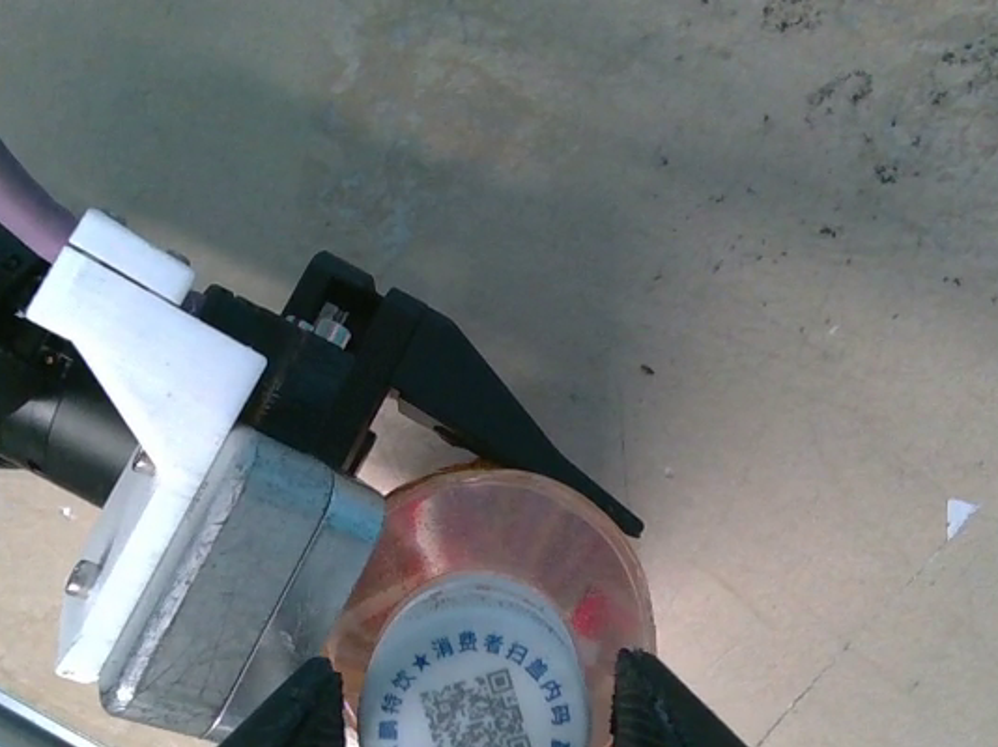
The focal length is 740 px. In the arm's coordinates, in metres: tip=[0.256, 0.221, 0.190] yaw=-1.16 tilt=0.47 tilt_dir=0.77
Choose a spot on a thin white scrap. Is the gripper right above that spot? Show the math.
Thin white scrap: pixel (961, 514)
Where the gripper would land: (480, 693)
Gap right in the picture ≈ 0.134 m
Gap up in the picture ≈ -0.001 m
Picture right, in the arm's axes = (cos(yaw), sin(yaw)) = (cos(-1.16), sin(-1.16)) = (0.399, -0.917)
Picture up, in the arm's axes = (-sin(yaw), cos(yaw)) = (0.917, 0.399)
Move = gap right × picture right + gap up × picture up = 0.134 × (0.399, -0.917) + (-0.001) × (0.917, 0.399) = (0.053, -0.123) m
Goal = tip + move = (0.256, 0.221) + (0.053, -0.123) = (0.309, 0.098) m
Length of the move = √(0.053² + (-0.123)²) = 0.134 m
Lined up (within 0.02 m)? 0.134 ≥ 0.02, so no
